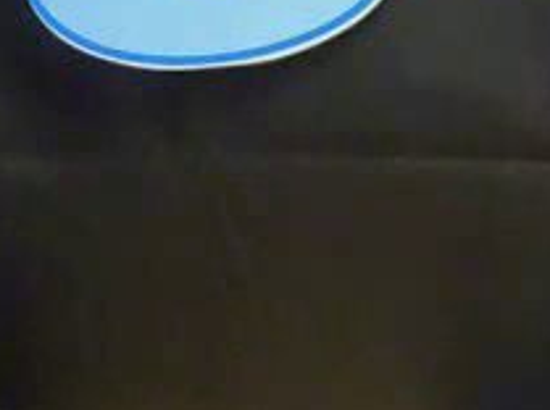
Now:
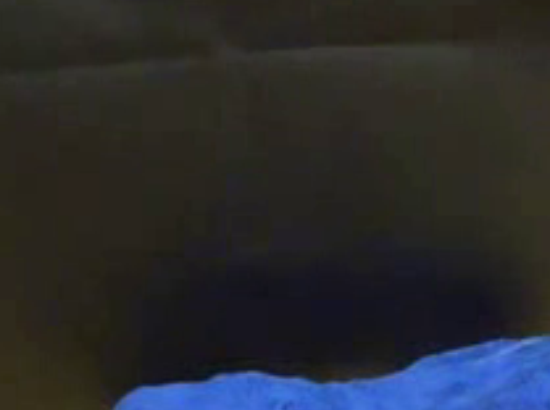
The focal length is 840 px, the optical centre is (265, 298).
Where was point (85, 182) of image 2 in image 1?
[502, 264]
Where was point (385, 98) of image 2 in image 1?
out of view
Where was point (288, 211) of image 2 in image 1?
out of view
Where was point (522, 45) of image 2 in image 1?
out of view
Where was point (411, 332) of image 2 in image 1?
out of view
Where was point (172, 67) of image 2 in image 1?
out of view
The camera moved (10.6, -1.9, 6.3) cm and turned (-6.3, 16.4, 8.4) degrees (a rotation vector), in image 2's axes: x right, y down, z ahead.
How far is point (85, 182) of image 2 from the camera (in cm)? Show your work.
In image 1: (502, 264)
Lens distortion: too large to triangulate
Estimated depth ≈ 53.4 cm
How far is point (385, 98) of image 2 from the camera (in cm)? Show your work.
In image 1: out of view, so can't triangulate
Estimated depth ≈ 53.7 cm
